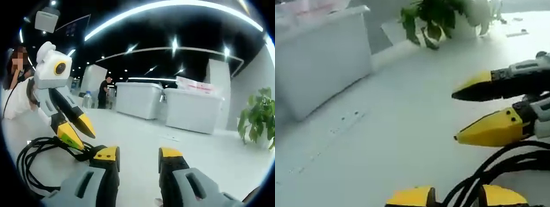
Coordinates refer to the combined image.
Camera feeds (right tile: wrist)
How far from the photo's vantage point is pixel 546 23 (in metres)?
0.70

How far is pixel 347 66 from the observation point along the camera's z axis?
59.2cm

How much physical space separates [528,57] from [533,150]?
12.41 inches

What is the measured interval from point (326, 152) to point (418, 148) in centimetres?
17.6

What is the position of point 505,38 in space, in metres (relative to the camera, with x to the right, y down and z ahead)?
(0.328, -0.238, 0.591)

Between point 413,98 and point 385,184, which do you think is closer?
point 385,184

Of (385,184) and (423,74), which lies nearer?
(385,184)

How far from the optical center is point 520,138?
13.4 cm

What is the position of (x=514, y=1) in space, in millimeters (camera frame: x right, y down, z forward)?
(1084, -1167, 1652)

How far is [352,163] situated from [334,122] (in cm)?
17.2

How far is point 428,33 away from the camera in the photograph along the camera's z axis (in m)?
0.73

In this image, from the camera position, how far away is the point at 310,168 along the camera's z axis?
0.27 m

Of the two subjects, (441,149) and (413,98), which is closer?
(441,149)

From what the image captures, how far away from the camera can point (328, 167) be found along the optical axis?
26.3 cm

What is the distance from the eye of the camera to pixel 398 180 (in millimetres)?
201

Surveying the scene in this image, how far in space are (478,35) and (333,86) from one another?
612 millimetres

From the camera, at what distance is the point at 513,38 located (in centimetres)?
57.0

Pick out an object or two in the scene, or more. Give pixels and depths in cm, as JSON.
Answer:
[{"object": "green plant", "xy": [438, 8], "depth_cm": 63.3}, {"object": "white desk", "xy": [344, 156], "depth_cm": 27.7}]
